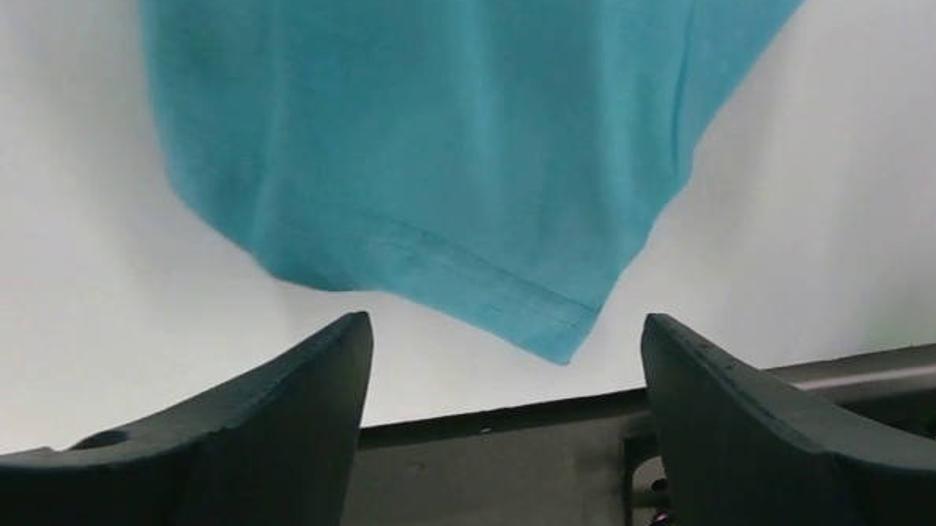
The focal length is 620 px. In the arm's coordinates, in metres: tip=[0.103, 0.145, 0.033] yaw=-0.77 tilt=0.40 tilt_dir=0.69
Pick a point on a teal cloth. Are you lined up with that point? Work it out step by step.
Teal cloth: pixel (438, 88)
Spot straight below the gripper: (503, 287)
Offset right in the picture: about -0.014 m
Offset up in the picture: about 0.055 m
Picture right, in the arm's axes = (cos(yaw), sin(yaw)) = (cos(-0.77), sin(-0.77)) = (0.718, -0.696)
Picture up, in the arm's axes = (-sin(yaw), cos(yaw)) = (0.696, 0.718)
Move = offset right * picture right + offset up * picture up = -0.014 * (0.718, -0.696) + 0.055 * (0.696, 0.718) = (0.028, 0.049) m
New position = tip + move = (0.103, 0.145) + (0.028, 0.049) = (0.131, 0.194) m
Distance to move = sqrt(0.028^2 + 0.049^2) = 0.056 m
Lined up (within 0.02 m)? 0.056 >= 0.02, so no
